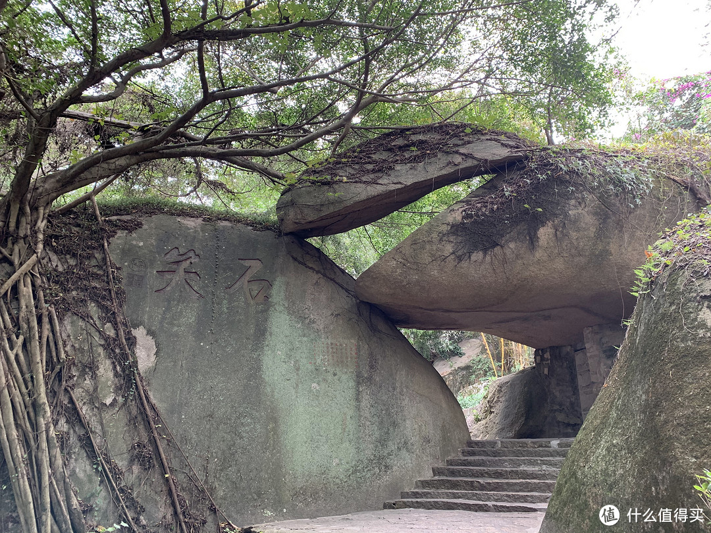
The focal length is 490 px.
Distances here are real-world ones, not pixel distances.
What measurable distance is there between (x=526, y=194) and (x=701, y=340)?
10.8 feet

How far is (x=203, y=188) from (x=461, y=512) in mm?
7005

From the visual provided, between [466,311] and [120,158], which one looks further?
[466,311]

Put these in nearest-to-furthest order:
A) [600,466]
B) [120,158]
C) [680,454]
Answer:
[680,454] → [600,466] → [120,158]

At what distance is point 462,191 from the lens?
7.20 meters

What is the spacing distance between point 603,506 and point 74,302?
4.41 m

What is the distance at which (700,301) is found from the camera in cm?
246

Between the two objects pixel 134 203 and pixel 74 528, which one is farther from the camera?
pixel 134 203

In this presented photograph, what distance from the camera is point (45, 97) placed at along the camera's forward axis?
4168 millimetres

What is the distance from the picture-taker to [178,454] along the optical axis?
4449 millimetres

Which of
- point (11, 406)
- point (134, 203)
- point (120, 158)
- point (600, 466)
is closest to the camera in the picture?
point (600, 466)

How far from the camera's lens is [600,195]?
5.30 meters

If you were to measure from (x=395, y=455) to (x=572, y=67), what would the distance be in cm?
492

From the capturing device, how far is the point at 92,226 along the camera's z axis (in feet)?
16.1

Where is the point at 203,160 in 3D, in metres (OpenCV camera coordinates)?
(-2.20, -1.53, 7.03)

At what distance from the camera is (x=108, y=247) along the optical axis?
16.2 feet

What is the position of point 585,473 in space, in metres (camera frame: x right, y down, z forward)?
(1.24, 1.12, 2.64)

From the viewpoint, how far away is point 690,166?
212 inches

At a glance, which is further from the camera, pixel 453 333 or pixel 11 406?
pixel 453 333

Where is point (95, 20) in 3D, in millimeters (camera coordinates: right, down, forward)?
(-1795, -1700, 3361)

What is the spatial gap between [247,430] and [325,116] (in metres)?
3.69

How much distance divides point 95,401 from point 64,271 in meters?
1.25

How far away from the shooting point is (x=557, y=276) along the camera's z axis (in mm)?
5473
